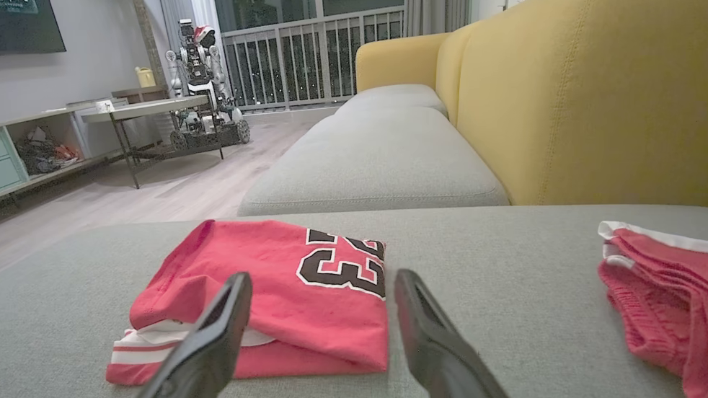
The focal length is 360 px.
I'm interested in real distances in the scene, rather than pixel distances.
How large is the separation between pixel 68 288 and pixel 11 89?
105.55 inches

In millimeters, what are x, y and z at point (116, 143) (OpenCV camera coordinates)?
(-1751, -419, 2493)

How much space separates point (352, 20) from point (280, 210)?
347.1 centimetres

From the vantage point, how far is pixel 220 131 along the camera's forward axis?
2972 millimetres

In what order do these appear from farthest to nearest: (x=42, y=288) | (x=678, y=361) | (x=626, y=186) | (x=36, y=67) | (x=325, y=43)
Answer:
(x=325, y=43), (x=36, y=67), (x=626, y=186), (x=42, y=288), (x=678, y=361)

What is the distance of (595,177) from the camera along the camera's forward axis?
2.012 feet

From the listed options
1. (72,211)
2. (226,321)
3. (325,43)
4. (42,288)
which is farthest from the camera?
(325,43)

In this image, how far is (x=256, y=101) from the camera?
13.416ft

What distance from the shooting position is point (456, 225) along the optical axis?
0.455m

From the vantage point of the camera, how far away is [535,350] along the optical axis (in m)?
0.262

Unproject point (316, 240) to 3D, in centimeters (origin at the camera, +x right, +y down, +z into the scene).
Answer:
(-3.4, 3.8, 32.4)

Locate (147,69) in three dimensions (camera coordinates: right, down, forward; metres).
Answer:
(-1.739, -1.100, 2.905)

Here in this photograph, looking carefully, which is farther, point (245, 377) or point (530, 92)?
point (530, 92)

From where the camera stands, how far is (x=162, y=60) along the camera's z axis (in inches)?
127.86

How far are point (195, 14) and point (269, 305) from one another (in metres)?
4.186

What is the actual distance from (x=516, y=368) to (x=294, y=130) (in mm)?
3365

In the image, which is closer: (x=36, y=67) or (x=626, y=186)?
(x=626, y=186)

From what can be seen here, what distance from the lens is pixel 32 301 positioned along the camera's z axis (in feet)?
1.191

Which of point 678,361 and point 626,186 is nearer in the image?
point 678,361

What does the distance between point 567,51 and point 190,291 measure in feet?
2.040

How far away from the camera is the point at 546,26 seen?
633 millimetres

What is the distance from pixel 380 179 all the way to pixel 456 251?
378mm

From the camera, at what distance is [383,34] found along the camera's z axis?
3.687 meters
